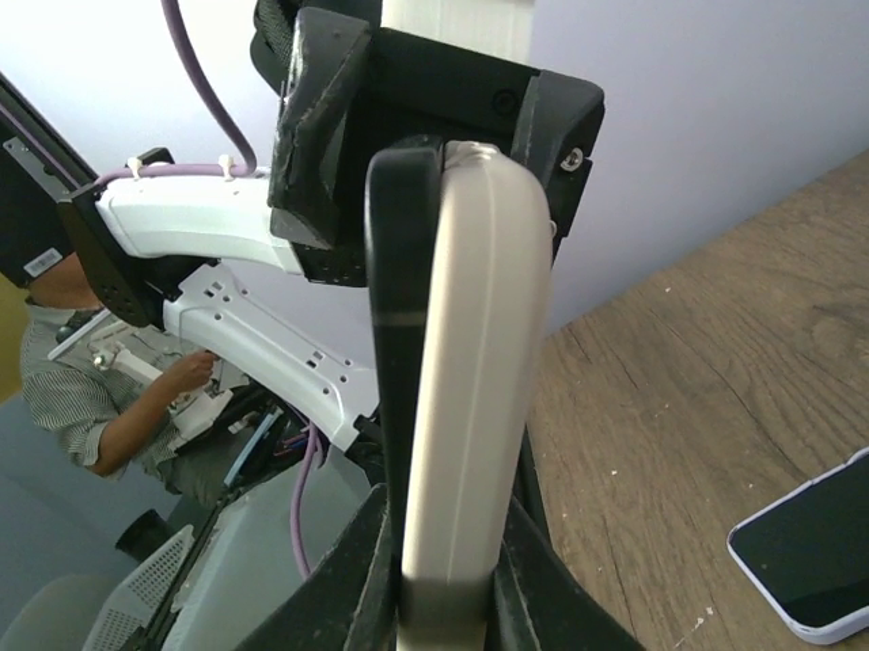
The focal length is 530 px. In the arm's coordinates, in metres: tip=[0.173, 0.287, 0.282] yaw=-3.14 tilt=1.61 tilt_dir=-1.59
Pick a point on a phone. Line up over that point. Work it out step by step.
Phone: pixel (801, 549)
Spot straight below the gripper: below the picture
Error right in the picture ≈ 0.081 m
Error up in the picture ≈ 0.154 m
Picture right, in the arm's axes = (cos(yaw), sin(yaw)) = (cos(-3.14), sin(-3.14)) = (-1.000, -0.002)
Picture up, in the arm's axes = (-sin(yaw), cos(yaw)) = (0.002, -1.000)
Move = error right × picture right + error up × picture up = 0.081 × (-1.000, -0.002) + 0.154 × (0.002, -1.000) = (-0.081, -0.154) m
Target = tip + move = (0.173, 0.287) + (-0.081, -0.154) = (0.092, 0.133) m
Length of the move = √((-0.081)² + (-0.154)²) = 0.174 m
Lined up before the move (within 0.02 m)? 0.174 ≥ 0.02, so no
